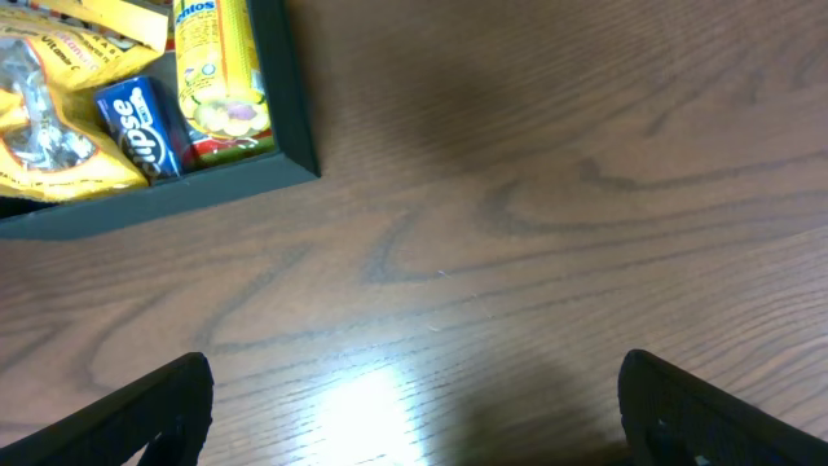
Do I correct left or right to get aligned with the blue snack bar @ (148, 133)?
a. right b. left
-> b.
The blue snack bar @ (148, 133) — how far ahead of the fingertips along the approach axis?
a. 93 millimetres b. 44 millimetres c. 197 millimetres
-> c.
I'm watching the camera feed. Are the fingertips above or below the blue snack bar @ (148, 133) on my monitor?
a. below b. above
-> a.
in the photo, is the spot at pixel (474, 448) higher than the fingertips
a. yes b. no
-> b.
